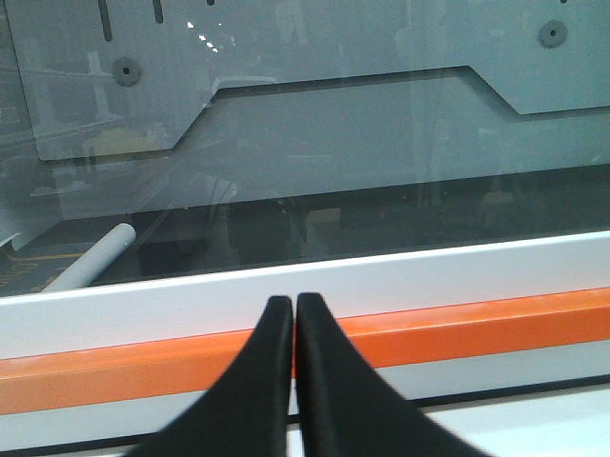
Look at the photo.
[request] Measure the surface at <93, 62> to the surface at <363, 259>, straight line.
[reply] 31.4 inches
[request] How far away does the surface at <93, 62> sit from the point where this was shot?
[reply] 34.9 inches
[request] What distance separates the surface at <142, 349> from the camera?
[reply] 10.8 inches
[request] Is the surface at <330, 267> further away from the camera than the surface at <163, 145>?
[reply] no
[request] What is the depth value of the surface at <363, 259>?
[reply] 11.1 inches
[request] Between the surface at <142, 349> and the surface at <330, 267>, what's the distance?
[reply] 4.7 inches
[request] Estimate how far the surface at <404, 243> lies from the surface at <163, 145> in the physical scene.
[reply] 21.2 inches
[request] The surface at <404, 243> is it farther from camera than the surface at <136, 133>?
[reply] no
